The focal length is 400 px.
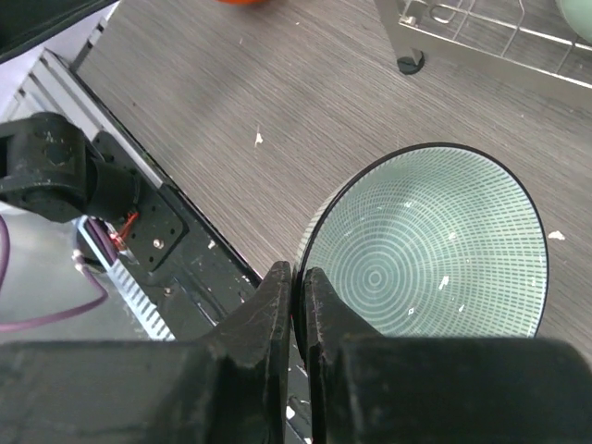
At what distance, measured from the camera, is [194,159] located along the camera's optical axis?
44.8cm

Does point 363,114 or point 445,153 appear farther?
point 363,114

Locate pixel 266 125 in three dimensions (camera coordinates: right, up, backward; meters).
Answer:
(-0.030, 0.099, -0.413)

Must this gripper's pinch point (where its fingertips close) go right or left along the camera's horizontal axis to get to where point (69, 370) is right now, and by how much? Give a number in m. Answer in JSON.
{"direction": "left", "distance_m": 0.019}

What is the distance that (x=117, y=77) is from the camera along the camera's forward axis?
0.529 meters

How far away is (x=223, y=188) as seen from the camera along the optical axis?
424 mm

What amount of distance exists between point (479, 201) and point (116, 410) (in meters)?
0.164

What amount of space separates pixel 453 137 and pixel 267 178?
0.177 m

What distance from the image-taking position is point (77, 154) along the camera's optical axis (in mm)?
371

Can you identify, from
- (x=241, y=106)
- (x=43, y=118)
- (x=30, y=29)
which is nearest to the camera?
(x=30, y=29)

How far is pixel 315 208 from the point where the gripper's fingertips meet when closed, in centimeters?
22.8

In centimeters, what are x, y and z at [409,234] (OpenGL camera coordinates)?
(5.0, -0.6, -17.6)

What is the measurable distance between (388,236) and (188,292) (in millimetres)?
297

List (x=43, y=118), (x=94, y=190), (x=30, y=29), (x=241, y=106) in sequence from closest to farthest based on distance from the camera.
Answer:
(x=30, y=29) < (x=43, y=118) < (x=94, y=190) < (x=241, y=106)

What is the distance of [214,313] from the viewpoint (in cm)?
40.2

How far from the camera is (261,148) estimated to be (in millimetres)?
411

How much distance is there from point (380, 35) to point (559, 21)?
0.144m

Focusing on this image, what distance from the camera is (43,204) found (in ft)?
1.185

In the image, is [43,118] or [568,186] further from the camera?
[43,118]

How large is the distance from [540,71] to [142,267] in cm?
40.8

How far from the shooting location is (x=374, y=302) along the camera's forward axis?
0.178 metres

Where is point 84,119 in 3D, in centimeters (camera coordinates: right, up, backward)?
(-28.1, 13.6, -53.8)

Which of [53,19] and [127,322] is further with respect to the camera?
[127,322]

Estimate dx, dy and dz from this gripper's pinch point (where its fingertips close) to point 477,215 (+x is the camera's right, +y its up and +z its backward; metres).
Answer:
(0.077, 0.023, -0.021)

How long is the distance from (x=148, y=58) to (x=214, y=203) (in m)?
0.226

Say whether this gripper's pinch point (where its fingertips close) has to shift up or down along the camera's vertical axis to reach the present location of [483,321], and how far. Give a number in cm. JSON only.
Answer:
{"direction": "down", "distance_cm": 2.5}

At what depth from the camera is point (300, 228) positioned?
14.85 inches
